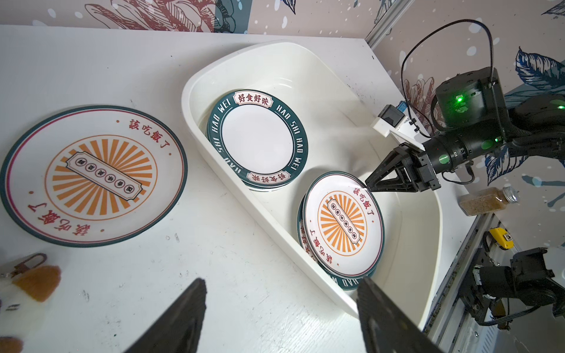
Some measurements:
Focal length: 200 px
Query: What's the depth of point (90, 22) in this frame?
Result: Estimated at 331mm.
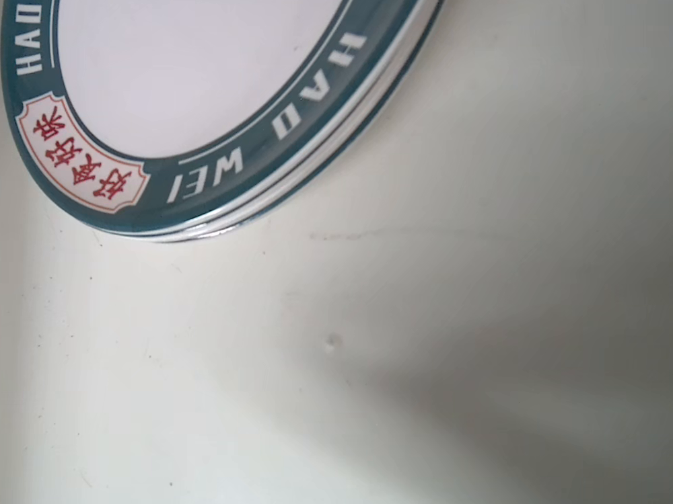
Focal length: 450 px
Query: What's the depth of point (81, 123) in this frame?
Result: Estimated at 160mm.
